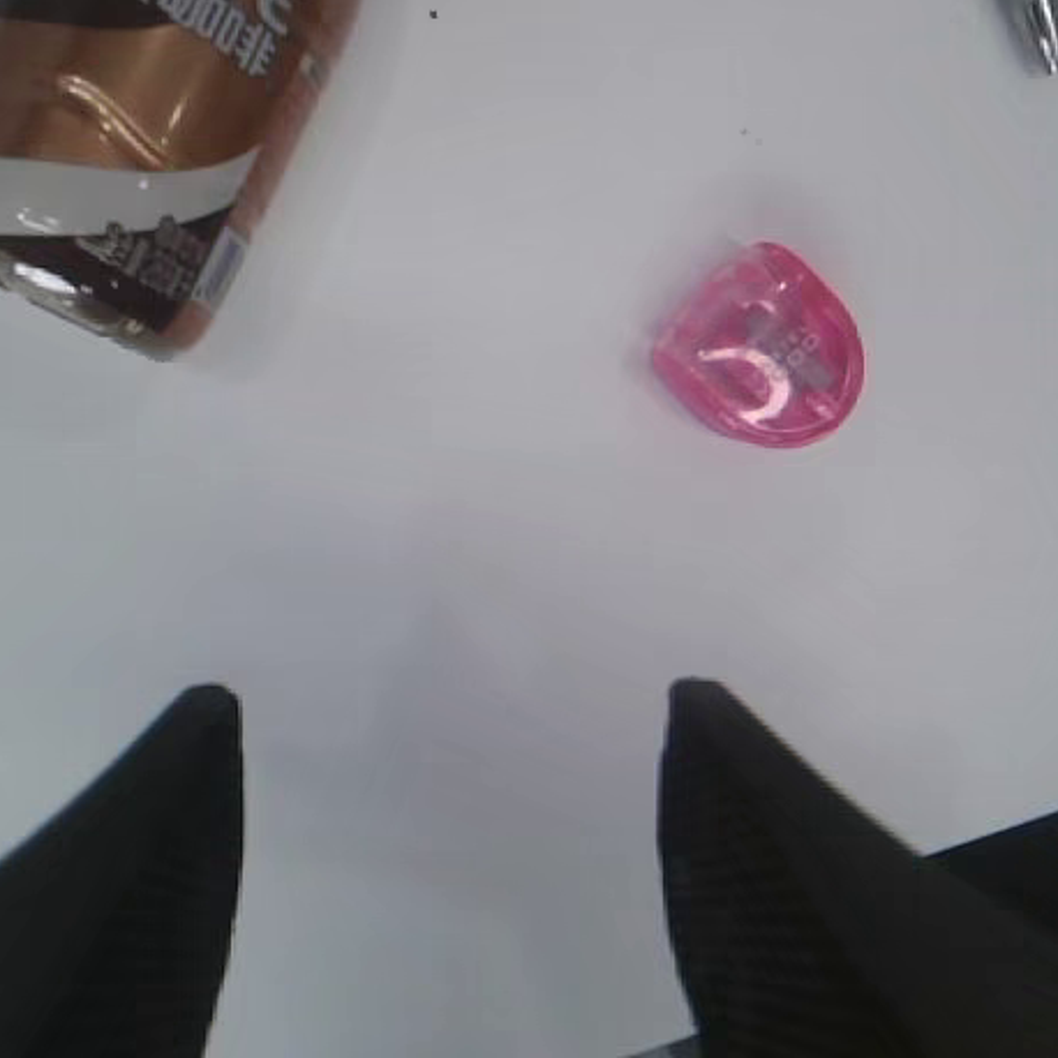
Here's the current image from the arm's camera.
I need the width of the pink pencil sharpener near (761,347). ~1.7 in
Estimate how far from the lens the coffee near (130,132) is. ~7.0 in
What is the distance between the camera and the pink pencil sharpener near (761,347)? ~9.4 in
